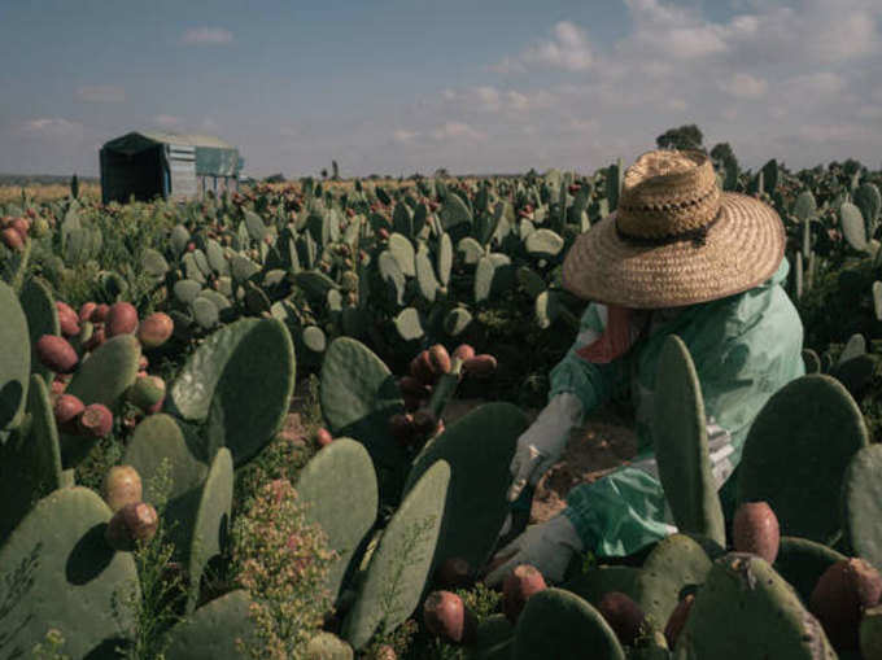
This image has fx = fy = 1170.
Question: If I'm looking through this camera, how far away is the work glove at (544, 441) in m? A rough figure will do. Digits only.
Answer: 2.2

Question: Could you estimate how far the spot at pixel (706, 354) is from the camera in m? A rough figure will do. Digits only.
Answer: 2.2

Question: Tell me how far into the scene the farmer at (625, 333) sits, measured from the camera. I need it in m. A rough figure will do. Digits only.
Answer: 2.3

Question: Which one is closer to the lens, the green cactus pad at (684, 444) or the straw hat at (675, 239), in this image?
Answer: green cactus pad

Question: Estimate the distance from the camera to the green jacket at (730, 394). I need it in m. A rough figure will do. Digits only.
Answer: 2.2

